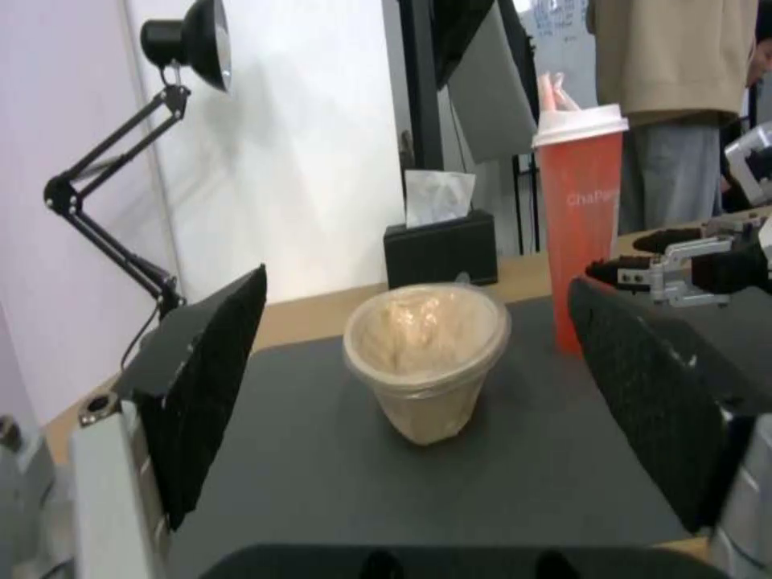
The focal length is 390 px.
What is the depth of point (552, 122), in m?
0.372
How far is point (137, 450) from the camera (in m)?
0.073
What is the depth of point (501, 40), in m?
1.573
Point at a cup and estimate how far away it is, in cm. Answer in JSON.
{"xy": [577, 143], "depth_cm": 35.8}
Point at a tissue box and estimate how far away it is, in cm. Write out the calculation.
Position in the image: (427, 254)
Edge pixels: (385, 255), (495, 245)
Span in the image = sqrt((495 - 385)**2 + (255 - 245)**2) = 110 px
True span ~ 19.1 cm
Distance from the camera = focal length * true span / span in the image = 390 * 19.1 / 110 = 67.7 cm
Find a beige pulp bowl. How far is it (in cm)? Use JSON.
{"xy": [425, 344], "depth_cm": 42.8}
